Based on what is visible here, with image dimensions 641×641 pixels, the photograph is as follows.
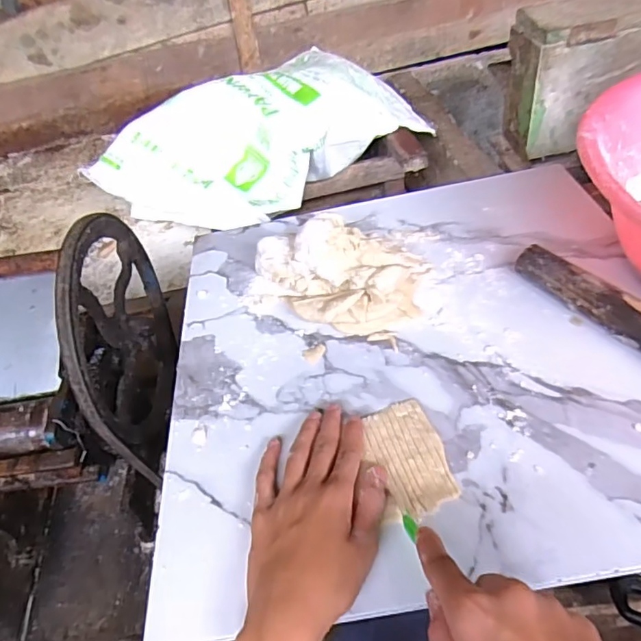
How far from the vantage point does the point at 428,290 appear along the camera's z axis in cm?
55.6

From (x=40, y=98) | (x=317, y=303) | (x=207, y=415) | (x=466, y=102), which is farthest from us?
(x=466, y=102)

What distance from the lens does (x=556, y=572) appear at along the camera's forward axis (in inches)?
13.75

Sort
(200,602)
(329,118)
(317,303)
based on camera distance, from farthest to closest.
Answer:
1. (329,118)
2. (317,303)
3. (200,602)

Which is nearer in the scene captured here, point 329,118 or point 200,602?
point 200,602

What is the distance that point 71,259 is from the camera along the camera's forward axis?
0.485m

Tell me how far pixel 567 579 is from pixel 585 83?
895mm

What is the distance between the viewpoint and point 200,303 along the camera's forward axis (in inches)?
23.88

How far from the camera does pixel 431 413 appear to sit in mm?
450

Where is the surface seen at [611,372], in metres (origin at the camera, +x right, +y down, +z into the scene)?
(0.250, 0.044, 0.451)

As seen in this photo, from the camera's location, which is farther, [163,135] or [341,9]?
[341,9]

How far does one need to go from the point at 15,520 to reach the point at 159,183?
2.311 feet

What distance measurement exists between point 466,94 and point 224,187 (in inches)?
38.57

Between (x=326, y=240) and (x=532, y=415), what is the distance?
0.259 metres

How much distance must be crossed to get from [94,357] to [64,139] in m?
1.254

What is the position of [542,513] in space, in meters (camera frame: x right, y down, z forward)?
(0.158, 0.138, 0.376)

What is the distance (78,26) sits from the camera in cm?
139.5

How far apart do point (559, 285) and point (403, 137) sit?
722mm

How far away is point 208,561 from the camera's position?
39.1cm

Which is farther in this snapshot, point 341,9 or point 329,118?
point 341,9

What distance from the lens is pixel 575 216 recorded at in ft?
1.977

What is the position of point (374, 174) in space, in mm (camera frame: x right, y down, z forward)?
(130, -347, 1256)

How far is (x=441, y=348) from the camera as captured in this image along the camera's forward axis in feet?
1.644
